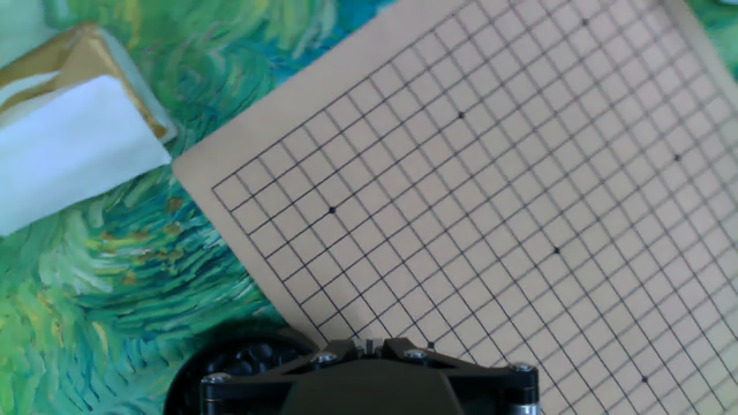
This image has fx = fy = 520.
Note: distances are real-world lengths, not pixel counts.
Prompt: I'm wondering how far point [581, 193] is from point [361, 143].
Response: About 0.193 meters.

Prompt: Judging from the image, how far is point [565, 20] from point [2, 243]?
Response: It comes to 0.483 meters.

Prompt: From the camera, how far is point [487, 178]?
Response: I'd estimate 0.443 meters.

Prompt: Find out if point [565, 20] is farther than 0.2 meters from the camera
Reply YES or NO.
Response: YES

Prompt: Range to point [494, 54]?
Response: 0.441 meters, roughly.

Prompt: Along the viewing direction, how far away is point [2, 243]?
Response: It's 0.392 meters away.

